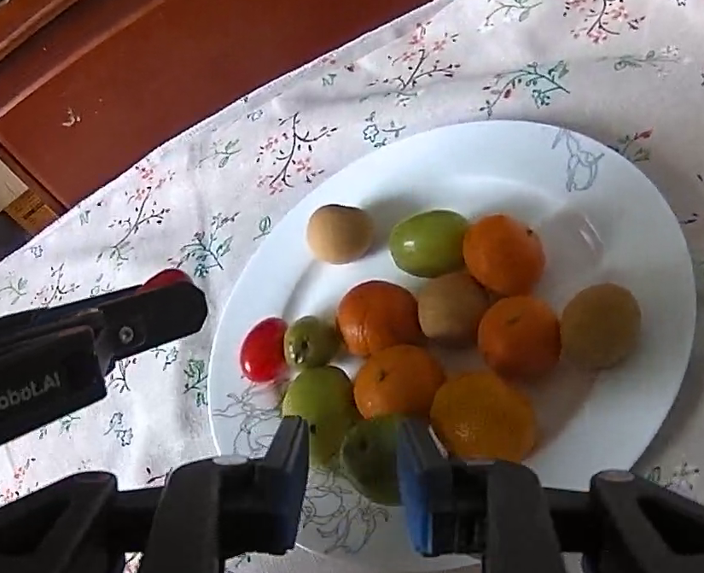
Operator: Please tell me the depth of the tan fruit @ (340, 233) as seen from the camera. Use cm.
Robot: 28.3 centimetres.
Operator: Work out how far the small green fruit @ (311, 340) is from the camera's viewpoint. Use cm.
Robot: 24.5 centimetres.
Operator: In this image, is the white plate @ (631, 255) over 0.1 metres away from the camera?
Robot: Yes.
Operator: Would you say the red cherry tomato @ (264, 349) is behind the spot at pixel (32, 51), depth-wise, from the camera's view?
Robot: No.
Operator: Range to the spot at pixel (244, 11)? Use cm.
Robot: 36.8 centimetres.
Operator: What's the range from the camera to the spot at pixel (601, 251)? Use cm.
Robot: 23.7 centimetres.
